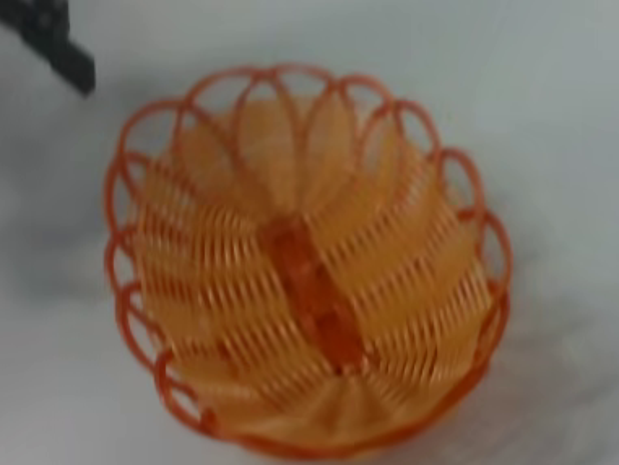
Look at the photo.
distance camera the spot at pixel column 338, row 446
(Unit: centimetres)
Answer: Depth: 28.0 cm.
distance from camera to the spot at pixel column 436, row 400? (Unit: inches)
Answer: It's roughly 11.3 in from the lens.
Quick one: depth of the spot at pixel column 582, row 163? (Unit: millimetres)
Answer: The camera is 377 mm from the spot at pixel column 582, row 163.
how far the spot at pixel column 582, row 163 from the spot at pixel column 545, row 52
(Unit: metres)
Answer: Approximately 0.066 m.
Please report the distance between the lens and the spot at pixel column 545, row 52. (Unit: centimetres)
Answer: I'd estimate 42.1 cm.
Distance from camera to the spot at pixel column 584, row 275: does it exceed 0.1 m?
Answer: Yes.
